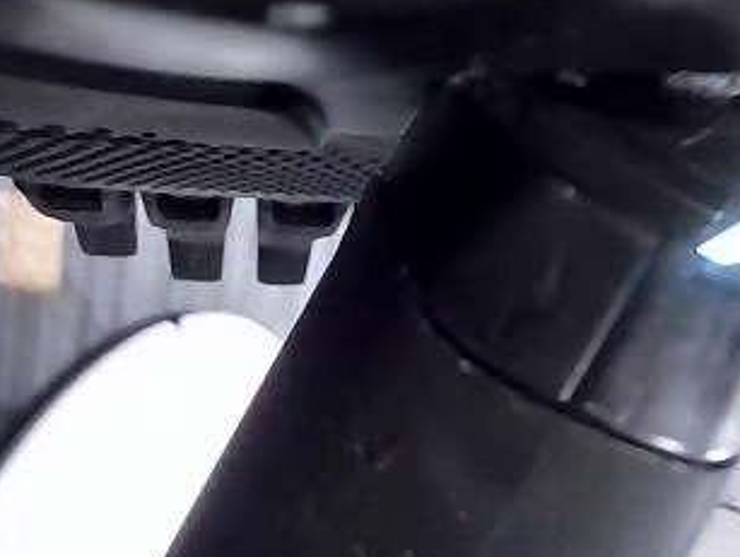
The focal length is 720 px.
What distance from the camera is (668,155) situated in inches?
2.28

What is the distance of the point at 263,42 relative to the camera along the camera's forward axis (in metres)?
0.052

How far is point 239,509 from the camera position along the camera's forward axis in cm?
5.8

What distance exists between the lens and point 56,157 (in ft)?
0.257

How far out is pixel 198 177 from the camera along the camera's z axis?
83mm

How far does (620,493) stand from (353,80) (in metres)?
0.038

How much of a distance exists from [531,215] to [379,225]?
1.2 cm

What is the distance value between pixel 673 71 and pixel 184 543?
0.054 metres

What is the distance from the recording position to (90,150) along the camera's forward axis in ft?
0.247

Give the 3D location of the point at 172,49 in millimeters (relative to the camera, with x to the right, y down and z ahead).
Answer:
(-14, -16, 52)

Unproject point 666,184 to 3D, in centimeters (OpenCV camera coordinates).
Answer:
(2.1, -0.6, 5.7)

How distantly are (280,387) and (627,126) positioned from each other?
3.4cm

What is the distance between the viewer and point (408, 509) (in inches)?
2.20

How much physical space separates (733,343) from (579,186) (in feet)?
0.056

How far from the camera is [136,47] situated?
52mm

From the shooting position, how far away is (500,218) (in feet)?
0.184

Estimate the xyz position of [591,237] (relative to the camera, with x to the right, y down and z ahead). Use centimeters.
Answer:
(1.6, -0.3, 5.5)
